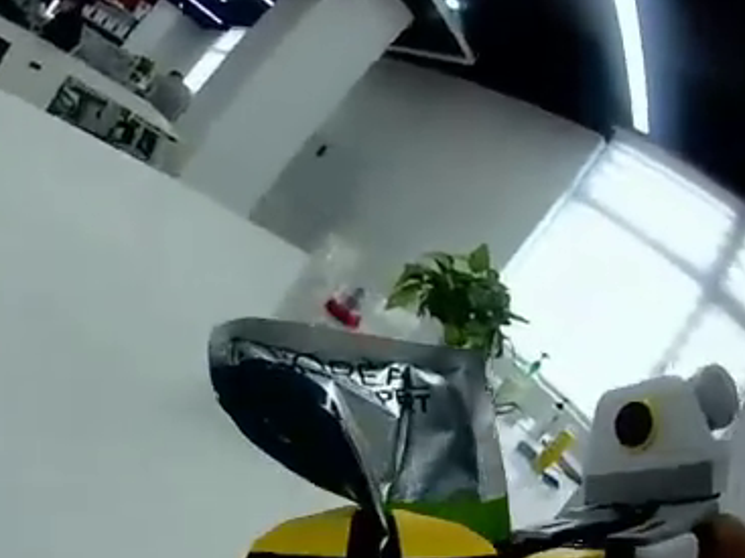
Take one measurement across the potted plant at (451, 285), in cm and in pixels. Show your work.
True size ≈ 36.0 cm
Endpoints: (414, 262), (514, 324)
Apparent size = √((514 - 414)² + (324 - 262)²) = 118 px
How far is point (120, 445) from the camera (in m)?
0.246
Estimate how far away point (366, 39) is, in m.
2.624
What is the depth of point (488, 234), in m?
2.781
